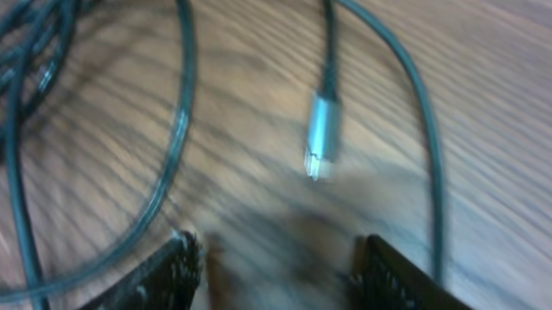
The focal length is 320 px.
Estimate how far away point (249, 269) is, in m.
0.102
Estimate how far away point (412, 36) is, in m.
0.128
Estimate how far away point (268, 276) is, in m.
0.101
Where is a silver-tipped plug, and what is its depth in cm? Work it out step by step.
Position in the image: (322, 145)
Opposite edges: (317, 179), (328, 98)
Apparent span = √((328 − 317)² + (179 − 98)²) = 82 px
Real span ≈ 3.1 cm
Depth = focal length × real span / apparent span = 320 × 3.1 / 82 = 12.1 cm
